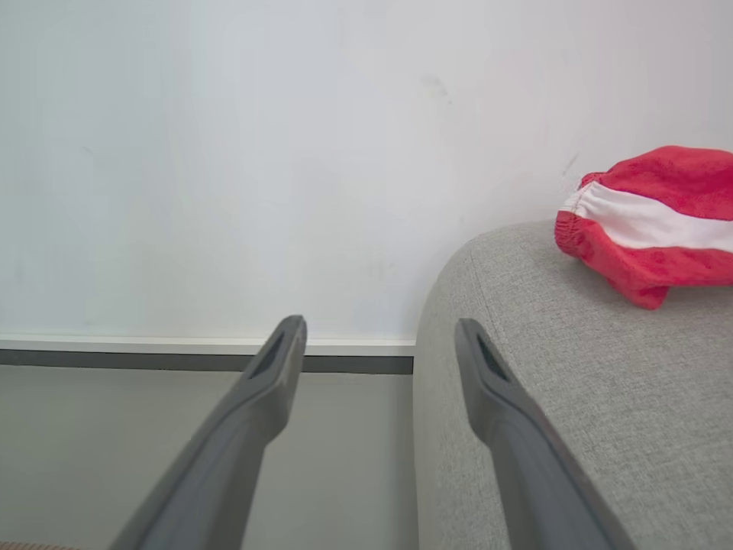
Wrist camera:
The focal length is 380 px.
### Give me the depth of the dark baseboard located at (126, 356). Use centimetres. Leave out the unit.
65

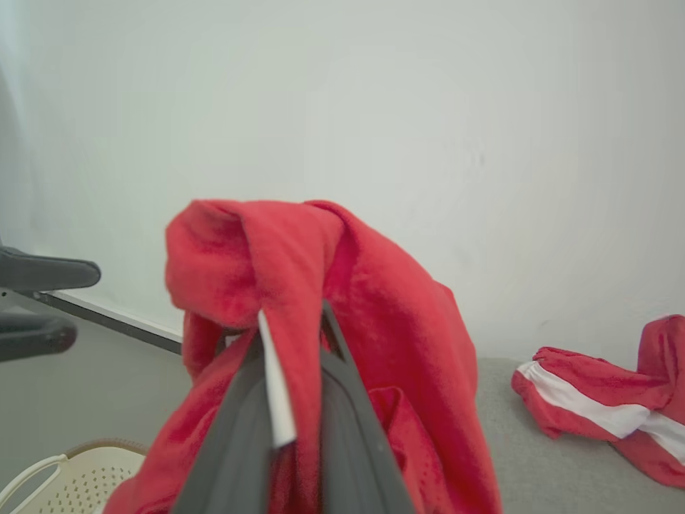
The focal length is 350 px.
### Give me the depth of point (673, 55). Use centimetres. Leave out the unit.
50

